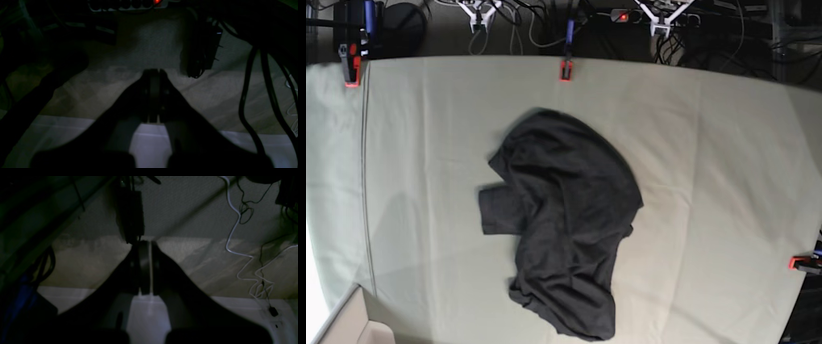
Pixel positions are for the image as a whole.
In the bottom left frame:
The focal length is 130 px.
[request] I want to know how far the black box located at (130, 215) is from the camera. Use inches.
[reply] Close to 24.9 in.
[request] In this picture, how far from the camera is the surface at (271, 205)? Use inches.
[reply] Estimated at 23.0 in.
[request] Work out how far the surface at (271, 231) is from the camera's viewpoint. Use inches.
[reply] Roughly 26.5 in.
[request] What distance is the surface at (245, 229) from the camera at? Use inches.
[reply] Depth: 26.3 in.
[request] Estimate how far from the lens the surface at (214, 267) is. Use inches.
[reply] The surface at (214, 267) sits about 34.2 in away.
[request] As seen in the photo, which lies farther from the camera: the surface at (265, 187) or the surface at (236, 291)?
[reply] The surface at (236, 291), by depth.
